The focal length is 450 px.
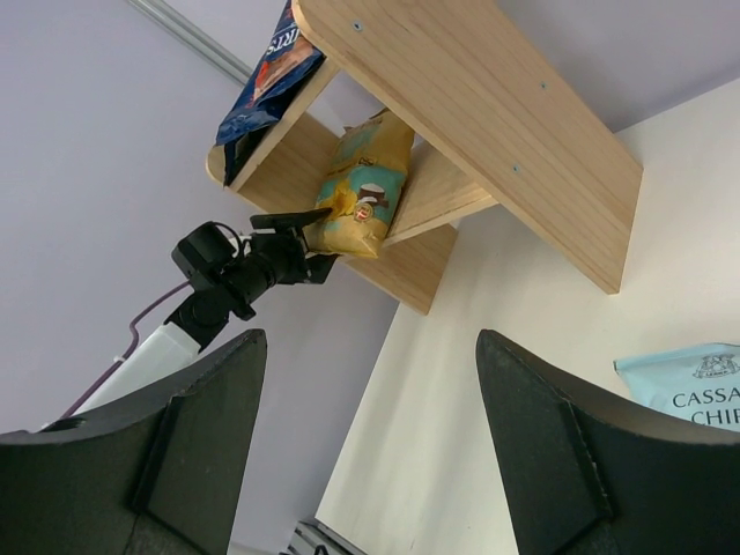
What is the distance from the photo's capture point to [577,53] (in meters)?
0.631

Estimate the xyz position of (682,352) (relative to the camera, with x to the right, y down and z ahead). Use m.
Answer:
(0.260, 0.059, 0.378)

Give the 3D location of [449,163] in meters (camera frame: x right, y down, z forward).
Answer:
(0.100, -0.160, 0.609)

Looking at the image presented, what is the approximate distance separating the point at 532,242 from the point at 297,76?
1.529ft

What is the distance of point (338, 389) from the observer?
0.938 metres

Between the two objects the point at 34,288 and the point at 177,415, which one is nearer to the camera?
the point at 177,415

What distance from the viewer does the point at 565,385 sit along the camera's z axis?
3.78 inches

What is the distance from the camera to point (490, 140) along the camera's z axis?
0.466 meters

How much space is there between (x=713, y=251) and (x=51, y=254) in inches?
35.85

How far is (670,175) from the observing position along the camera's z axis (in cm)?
57.6

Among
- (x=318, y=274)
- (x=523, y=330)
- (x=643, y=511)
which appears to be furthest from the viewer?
(x=318, y=274)

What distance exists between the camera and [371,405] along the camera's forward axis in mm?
869

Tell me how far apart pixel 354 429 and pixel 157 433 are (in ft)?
2.735

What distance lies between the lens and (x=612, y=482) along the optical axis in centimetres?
6.7

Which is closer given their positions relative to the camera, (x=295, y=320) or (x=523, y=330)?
(x=523, y=330)

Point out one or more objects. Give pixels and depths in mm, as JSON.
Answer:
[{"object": "yellow bag", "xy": [360, 191], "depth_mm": 647}, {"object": "shelf", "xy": [498, 104], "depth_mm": 479}, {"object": "Cassava bag", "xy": [688, 383], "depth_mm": 352}]

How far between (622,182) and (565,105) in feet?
0.429

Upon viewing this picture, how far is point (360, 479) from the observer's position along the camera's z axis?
0.772 metres
